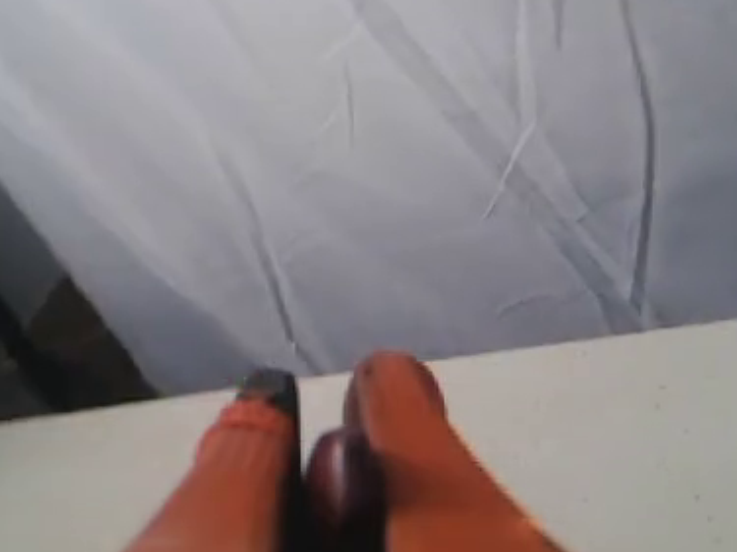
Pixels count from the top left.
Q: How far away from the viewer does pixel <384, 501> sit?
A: Around 3.4 in.
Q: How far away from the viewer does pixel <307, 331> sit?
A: Around 31.3 in.
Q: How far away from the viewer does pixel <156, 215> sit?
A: Around 30.7 in.
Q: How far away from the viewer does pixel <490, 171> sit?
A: Around 24.5 in.
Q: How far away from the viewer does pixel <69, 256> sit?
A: Around 34.1 in.
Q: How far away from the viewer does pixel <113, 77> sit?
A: Around 27.6 in.
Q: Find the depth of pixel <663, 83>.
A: Around 21.0 in.
